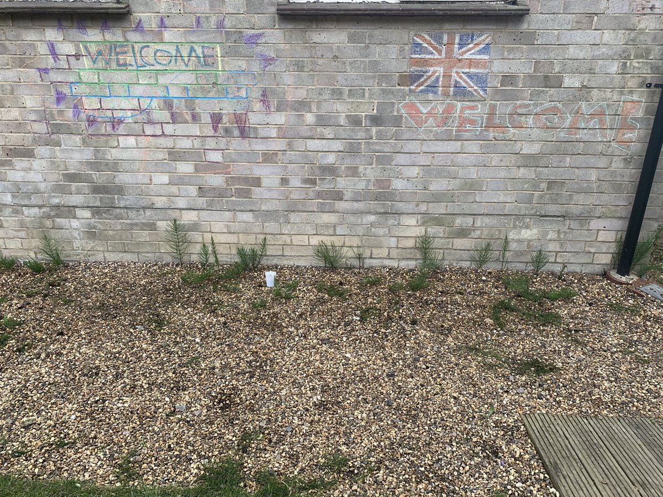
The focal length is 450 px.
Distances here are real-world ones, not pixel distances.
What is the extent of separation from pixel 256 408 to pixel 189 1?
139 inches

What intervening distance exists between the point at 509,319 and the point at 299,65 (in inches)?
117

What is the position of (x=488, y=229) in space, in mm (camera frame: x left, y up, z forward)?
(-1608, 195, 4559)

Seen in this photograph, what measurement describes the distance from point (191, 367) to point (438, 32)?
3507 millimetres

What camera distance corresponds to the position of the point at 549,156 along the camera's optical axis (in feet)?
14.1

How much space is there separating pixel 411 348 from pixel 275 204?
2.03 meters

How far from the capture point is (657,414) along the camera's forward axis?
111 inches

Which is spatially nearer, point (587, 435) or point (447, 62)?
point (587, 435)

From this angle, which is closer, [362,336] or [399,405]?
[399,405]

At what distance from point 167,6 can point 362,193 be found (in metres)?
2.46

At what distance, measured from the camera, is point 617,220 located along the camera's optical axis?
14.5 feet

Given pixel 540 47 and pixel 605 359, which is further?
pixel 540 47

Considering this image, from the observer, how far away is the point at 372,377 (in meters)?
3.17

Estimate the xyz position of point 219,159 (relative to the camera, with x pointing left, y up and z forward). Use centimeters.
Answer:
(111, 89, 442)

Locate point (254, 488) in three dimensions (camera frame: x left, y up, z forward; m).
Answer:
(0.40, -1.25, 2.32)

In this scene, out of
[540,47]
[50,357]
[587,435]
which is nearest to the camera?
[587,435]

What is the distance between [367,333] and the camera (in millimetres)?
3686

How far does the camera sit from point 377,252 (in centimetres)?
469

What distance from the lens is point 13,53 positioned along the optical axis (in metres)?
4.14

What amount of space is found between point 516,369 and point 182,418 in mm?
2344

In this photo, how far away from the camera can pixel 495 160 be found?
433 centimetres

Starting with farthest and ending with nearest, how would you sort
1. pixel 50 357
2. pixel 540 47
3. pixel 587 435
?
pixel 540 47 → pixel 50 357 → pixel 587 435

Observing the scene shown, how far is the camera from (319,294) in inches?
168
